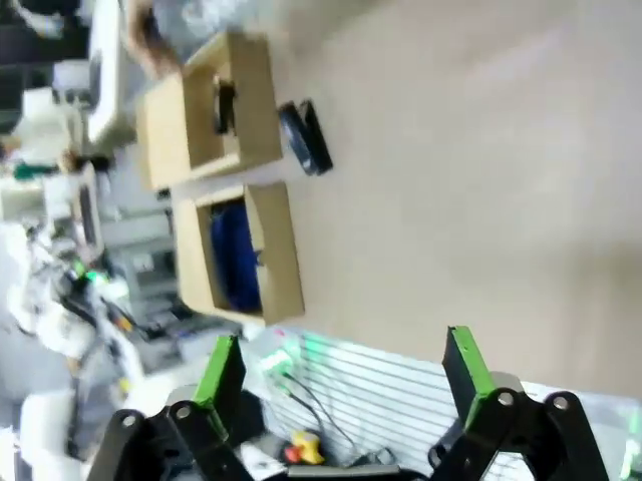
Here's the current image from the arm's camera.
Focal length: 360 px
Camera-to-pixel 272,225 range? 0.594 m
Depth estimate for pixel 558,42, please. 0.279 m
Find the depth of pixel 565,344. 0.338 m
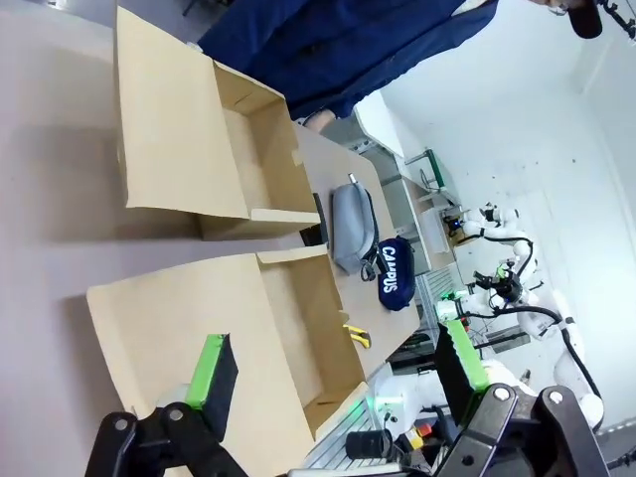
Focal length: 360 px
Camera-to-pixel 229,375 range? 0.124 m
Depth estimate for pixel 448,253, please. 2.799 m
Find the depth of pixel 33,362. 0.232 m
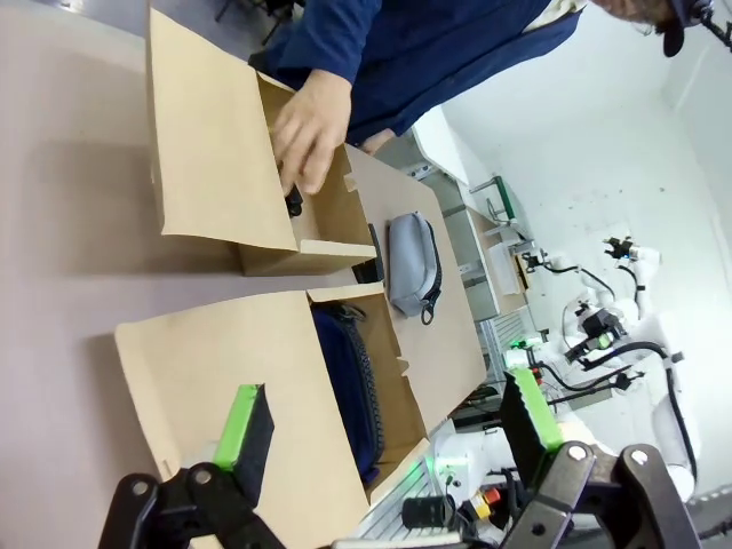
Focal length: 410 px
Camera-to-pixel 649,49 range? 2.119 m
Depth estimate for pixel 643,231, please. 2.722 m
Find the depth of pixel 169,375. 0.286 m
